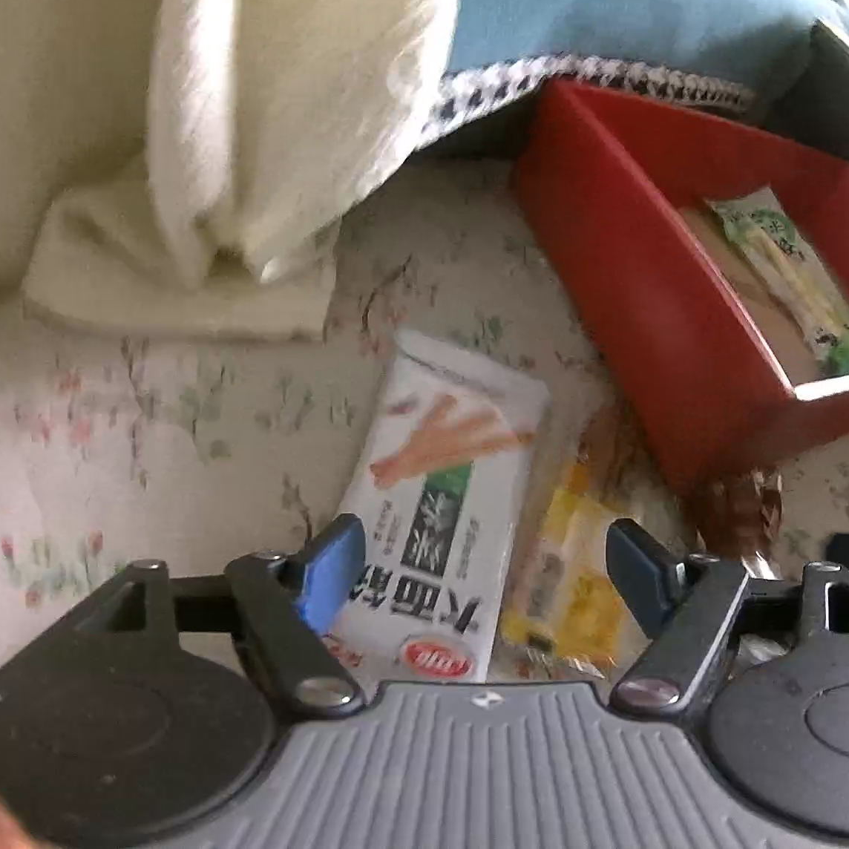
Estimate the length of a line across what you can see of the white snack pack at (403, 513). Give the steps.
Physical size ~ 5.9 cm
Endpoints: (344, 500), (512, 537)
Size in pixels = sqrt((512 - 344)**2 + (537 - 500)**2) = 172 px
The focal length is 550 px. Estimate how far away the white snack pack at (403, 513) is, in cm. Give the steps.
Depth = focal length * physical size / size in pixels = 550 * 5.9 / 172 = 18.9 cm
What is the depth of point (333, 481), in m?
0.174
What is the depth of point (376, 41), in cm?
12.9
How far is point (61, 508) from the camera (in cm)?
13.4
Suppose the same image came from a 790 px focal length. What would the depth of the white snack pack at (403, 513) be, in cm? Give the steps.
Depth = focal length * physical size / size in pixels = 790 * 5.9 / 172 = 27.1 cm
